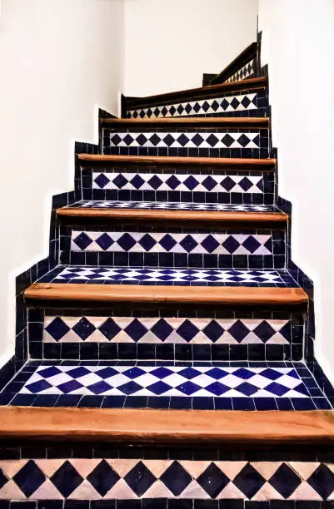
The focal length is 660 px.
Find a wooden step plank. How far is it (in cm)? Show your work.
Pixel: (167, 293)
Edge pixels: (24, 293), (306, 295)
Size in the image = sqrt((306 - 24)^2 + (295 - 293)^2) = 282 px
Physical size: about 74.8 cm
Depth = focal length * physical size / size in the image = 660 * 74.8 / 282 = 175.1 cm
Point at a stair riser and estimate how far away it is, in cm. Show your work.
Pixel: (166, 335)
Edge pixels: (28, 335), (301, 335)
Size in the image = 301 - 28 = 273 px
Physical size: about 72.6 cm
Depth = focal length * physical size / size in the image = 660 * 72.6 / 273 = 175.5 cm
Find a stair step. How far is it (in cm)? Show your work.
Pixel: (167, 285)
Edge pixels: (32, 285), (306, 295)
Size in the image = sqrt((306 - 32)^2 + (295 - 285)^2) = 274 px
Physical size: about 75.6 cm
Depth = focal length * physical size / size in the image = 660 * 75.6 / 274 = 182.1 cm
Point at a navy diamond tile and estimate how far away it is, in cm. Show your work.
Pixel: (140, 479)
Edge pixels: (140, 462), (140, 496)
Size in the image = 496 - 462 = 34 px
Physical size: about 7.5 cm
Depth = focal length * physical size / size in the image = 660 * 7.5 / 34 = 145.6 cm
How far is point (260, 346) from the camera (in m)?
1.765
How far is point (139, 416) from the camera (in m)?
1.479
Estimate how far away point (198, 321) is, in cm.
176.4
